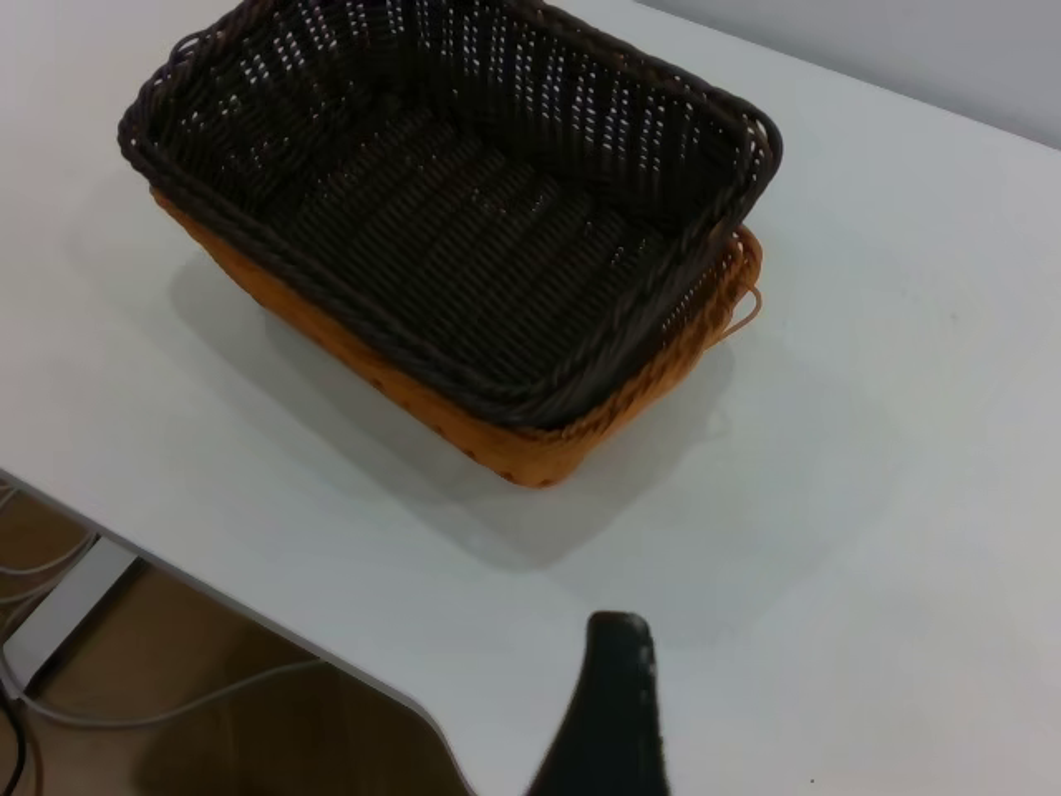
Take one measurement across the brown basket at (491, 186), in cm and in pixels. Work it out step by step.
True span ≈ 30.3 cm
Opposite edges: (180, 43), (702, 304)
Apparent span = sqrt((702 - 180)^2 + (304 - 43)^2) = 584 px
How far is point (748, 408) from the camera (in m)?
0.560
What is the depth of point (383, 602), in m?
0.494
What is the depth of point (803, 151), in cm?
67.4
